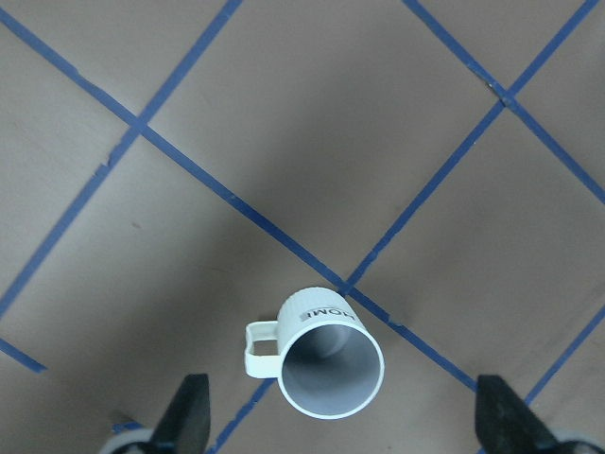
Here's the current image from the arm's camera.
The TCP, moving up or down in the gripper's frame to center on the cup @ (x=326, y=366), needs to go 0.10 meters down.
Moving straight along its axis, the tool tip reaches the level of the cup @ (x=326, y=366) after 0.25 meters.
